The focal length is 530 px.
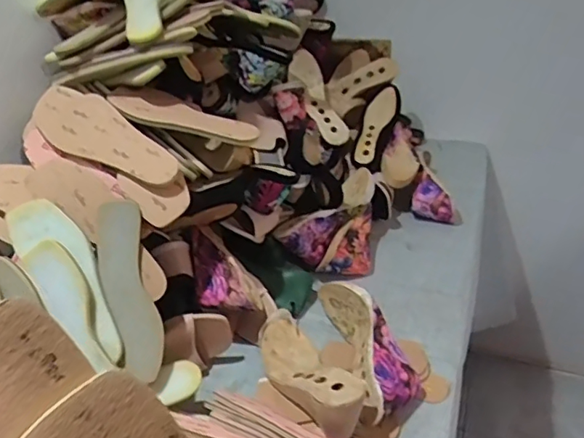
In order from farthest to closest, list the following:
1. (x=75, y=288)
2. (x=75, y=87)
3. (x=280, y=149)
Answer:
(x=280, y=149) > (x=75, y=87) > (x=75, y=288)

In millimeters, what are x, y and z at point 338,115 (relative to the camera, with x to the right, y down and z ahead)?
(106, -235, 1200)

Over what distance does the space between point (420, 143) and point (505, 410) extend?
2.774 ft

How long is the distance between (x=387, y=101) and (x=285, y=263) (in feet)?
1.670

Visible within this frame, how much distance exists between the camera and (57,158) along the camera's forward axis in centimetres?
76.9

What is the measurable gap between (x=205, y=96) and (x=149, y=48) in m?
0.208

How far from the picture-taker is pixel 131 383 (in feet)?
0.804

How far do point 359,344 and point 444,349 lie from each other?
0.129 m

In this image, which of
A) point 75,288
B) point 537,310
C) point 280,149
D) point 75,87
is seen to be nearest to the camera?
point 75,288

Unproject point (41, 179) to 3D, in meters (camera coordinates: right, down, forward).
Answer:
(-0.343, -0.054, 0.726)

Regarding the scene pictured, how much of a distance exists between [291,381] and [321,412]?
0.358ft

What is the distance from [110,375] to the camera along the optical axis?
0.241m

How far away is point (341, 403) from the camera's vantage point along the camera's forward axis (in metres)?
0.611

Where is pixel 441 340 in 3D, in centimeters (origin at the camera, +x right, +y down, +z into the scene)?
(22.9, 18.6, 80.9)

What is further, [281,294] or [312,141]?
[312,141]

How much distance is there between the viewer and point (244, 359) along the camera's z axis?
815 millimetres

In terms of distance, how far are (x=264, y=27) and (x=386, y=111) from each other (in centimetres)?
37.4

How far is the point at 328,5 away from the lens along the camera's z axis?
1293mm

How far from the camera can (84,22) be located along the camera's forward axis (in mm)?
851

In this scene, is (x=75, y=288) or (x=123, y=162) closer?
(x=75, y=288)

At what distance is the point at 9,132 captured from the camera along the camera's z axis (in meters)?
0.825

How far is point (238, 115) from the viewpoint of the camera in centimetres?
99.8

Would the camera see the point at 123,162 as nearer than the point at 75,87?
Yes
